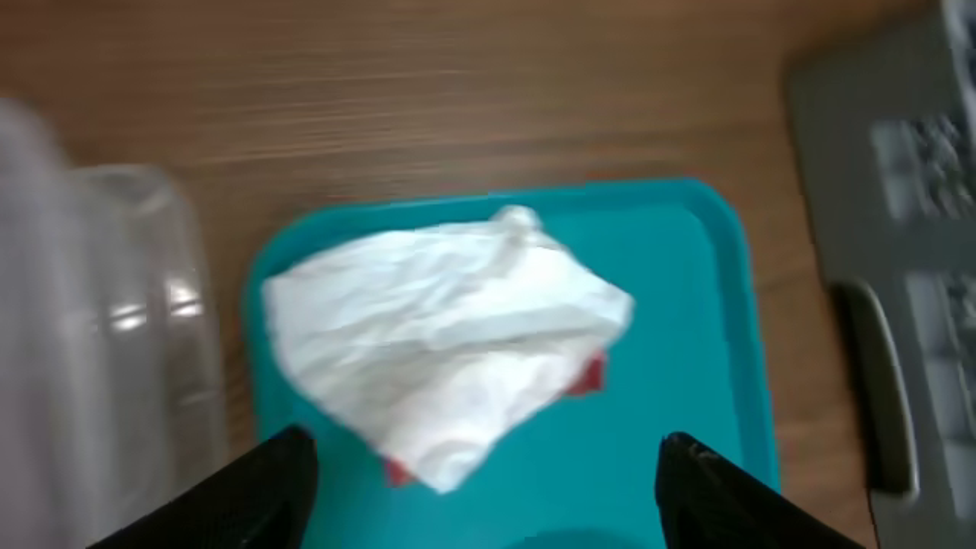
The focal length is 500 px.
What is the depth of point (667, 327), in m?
0.324
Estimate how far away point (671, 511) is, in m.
0.088
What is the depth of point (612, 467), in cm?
30.8
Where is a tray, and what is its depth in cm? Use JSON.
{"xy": [560, 487], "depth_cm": 29.9}
